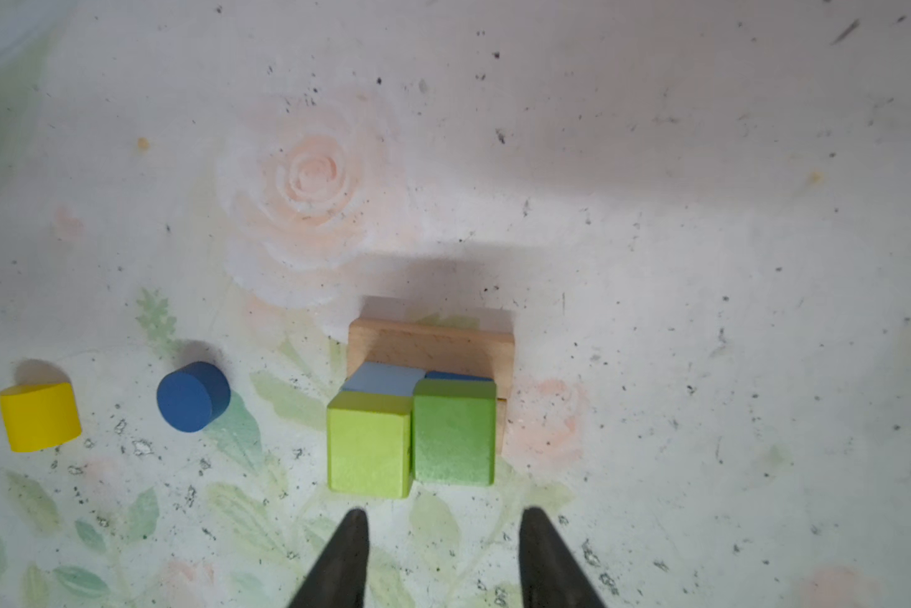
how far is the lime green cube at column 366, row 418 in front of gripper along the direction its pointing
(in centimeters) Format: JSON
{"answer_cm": 5.2}
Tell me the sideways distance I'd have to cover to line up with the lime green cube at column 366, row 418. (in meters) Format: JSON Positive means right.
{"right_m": -0.025}
